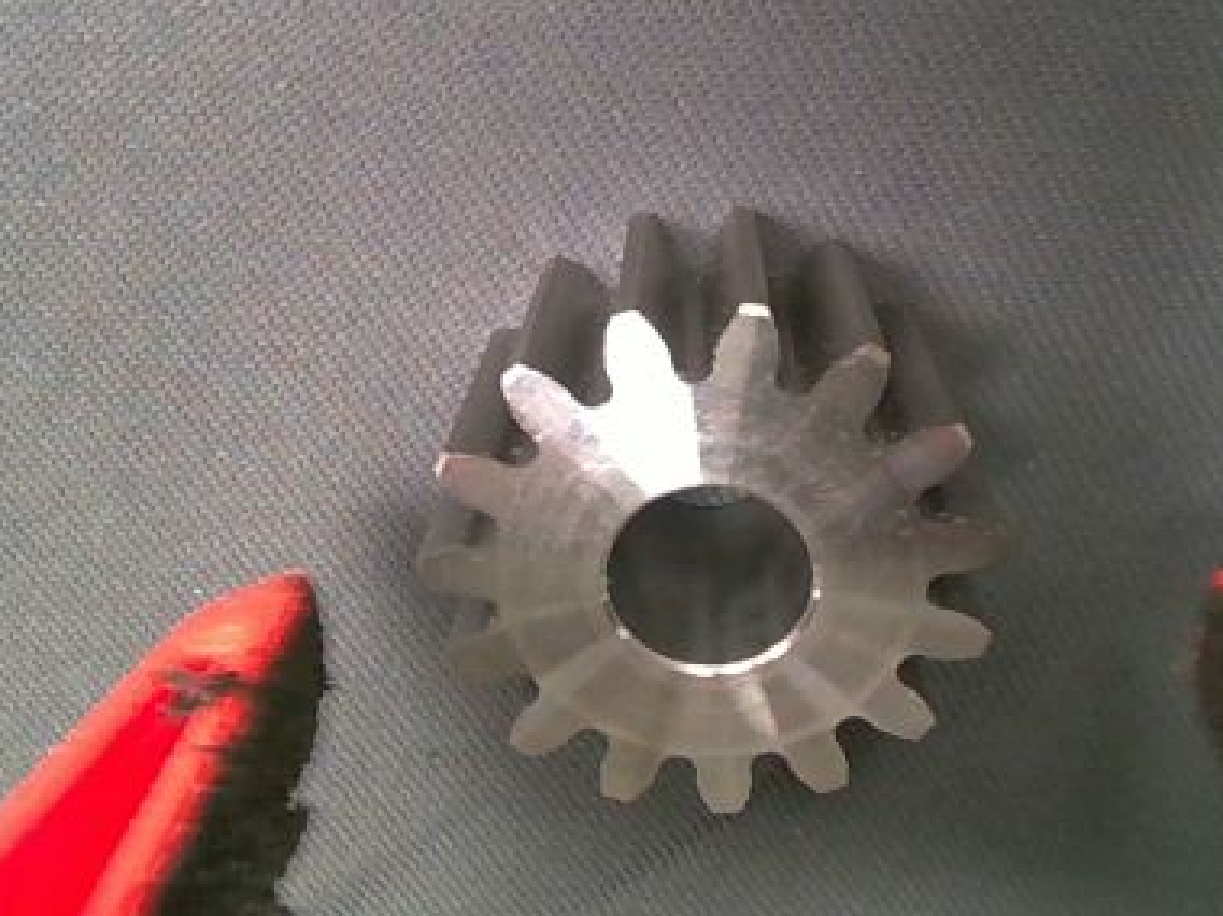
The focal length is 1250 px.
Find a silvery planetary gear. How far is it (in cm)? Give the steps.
Pixel: (692, 537)
Edge pixels: (558, 263), (840, 786)
Apparent span = sqrt((840 - 558)^2 + (786 - 263)^2) = 594 px
True span ≈ 4.8 cm
Depth = focal length * true span / apparent span = 1250 * 4.8 / 594 = 10.1 cm
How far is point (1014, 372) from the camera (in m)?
0.111
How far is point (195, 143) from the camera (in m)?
0.106
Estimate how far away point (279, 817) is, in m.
0.082
